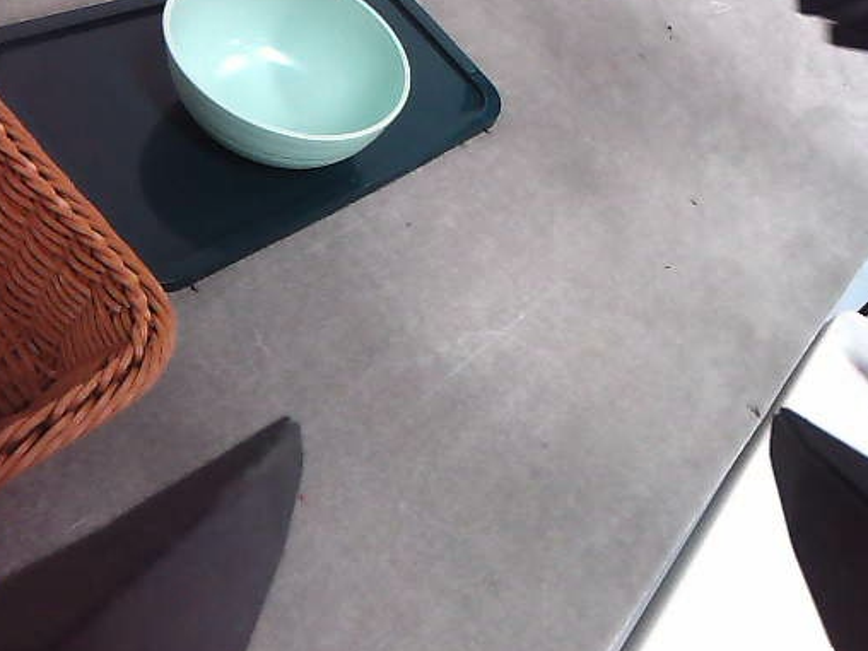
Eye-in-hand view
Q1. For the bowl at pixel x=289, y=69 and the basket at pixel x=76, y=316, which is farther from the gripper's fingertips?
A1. The bowl

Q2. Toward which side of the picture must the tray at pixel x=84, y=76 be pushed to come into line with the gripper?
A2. Right

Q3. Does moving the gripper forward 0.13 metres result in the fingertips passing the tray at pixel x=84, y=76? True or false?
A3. False

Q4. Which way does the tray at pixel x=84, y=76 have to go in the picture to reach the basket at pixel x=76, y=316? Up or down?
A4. Down

